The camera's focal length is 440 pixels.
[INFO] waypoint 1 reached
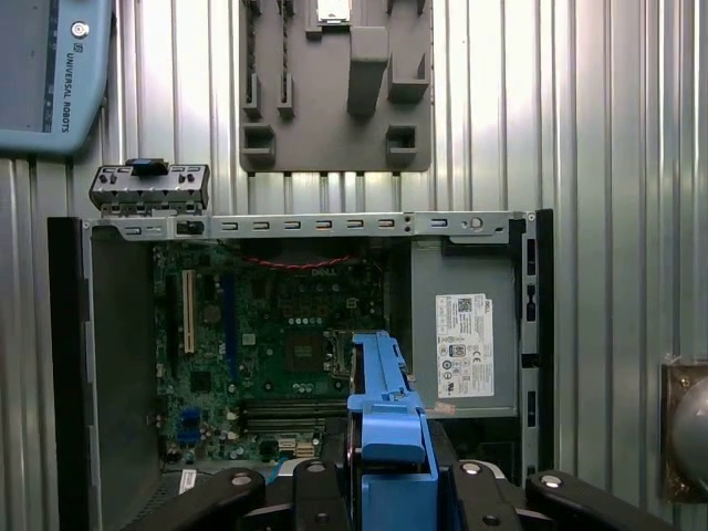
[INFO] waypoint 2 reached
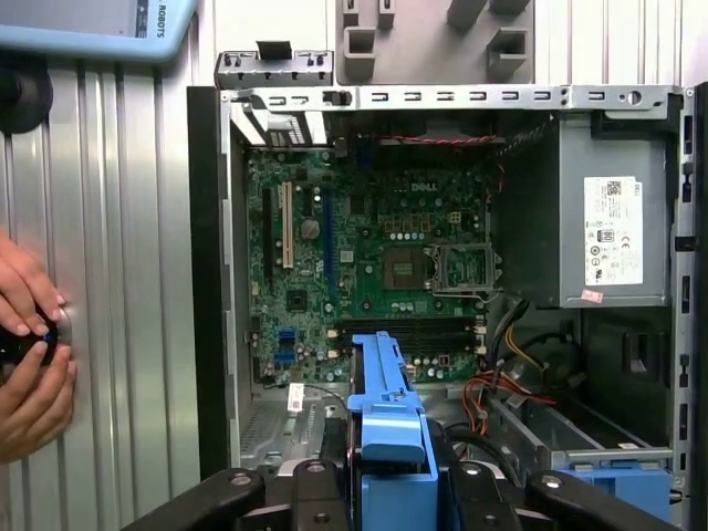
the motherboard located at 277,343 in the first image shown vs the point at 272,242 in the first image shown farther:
the motherboard located at 277,343 in the first image shown
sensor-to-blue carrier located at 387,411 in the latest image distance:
135 millimetres
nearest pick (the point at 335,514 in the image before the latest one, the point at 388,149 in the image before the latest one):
the point at 335,514 in the image before the latest one
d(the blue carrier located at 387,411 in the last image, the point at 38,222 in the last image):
480 millimetres
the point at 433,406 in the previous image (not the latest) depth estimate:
327 millimetres
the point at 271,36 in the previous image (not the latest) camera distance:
461 millimetres
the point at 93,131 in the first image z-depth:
467 millimetres
